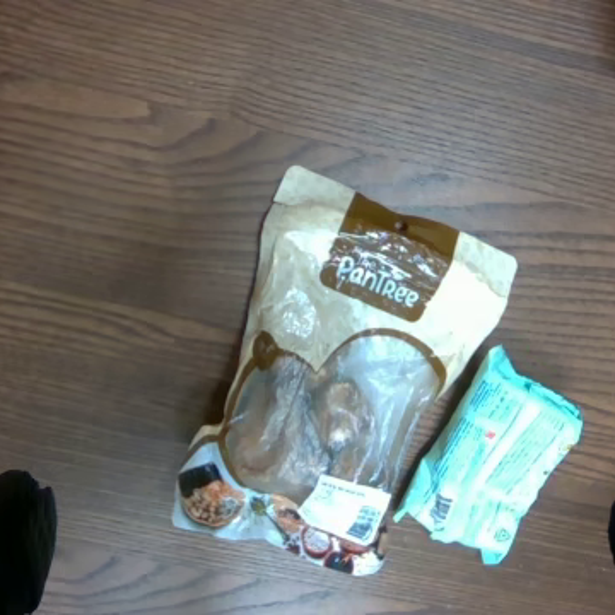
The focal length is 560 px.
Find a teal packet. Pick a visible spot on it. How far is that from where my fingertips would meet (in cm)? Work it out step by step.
Where the fingertips would meet: pixel (308, 505), depth ~ 9.5 cm
Teal packet: pixel (503, 445), depth ~ 33.9 cm
Ahead = object depth - fingertip depth = 33.9 - 9.5 = 24.4 cm
Right of the fingertips ~ 11.7 cm
Down from the fingertips ~ 4.9 cm
Distance = sqrt(ahead**2 + right**2 + down**2) = sqrt(24.4**2 + 11.7**2 + 4.9**2) = 27.5 cm
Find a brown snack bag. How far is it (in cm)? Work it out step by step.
Pixel: (381, 287)
Edges: (288, 549), (401, 216)
Size in the image = sqrt((401 - 288)**2 + (549 - 216)**2) = 352 px
Physical size ~ 21.5 cm
Depth = focal length * physical size / size in the image = 560 * 21.5 / 352 = 34.2 cm
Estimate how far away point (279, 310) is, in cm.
32.2
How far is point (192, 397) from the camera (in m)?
0.351
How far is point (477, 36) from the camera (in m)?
0.343
